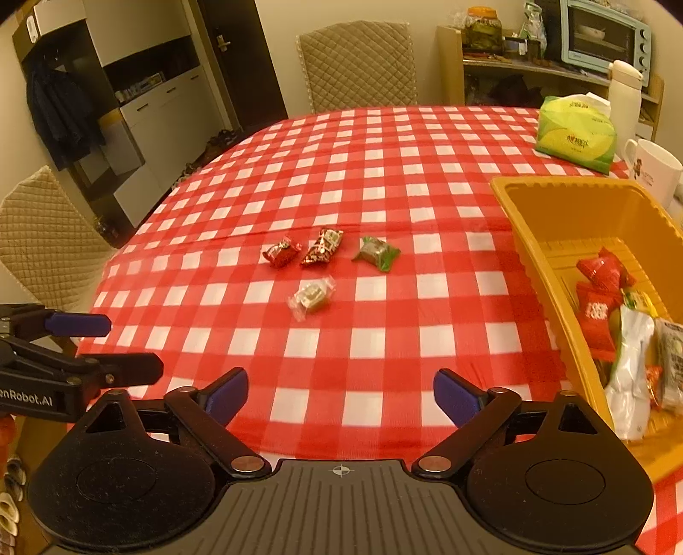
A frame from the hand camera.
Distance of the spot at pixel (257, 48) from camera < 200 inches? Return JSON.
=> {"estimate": true}
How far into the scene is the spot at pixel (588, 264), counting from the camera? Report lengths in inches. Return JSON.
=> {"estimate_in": 8.7}
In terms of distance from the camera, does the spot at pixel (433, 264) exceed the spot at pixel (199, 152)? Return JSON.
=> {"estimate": false}
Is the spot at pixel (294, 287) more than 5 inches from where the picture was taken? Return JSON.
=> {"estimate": true}
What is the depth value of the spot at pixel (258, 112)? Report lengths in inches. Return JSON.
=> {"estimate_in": 109.2}
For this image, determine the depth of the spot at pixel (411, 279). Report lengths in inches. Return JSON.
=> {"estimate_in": 11.3}
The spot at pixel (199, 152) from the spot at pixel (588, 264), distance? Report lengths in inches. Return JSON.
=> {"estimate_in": 118.5}
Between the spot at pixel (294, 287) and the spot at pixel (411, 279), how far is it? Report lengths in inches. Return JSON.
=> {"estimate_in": 4.4}
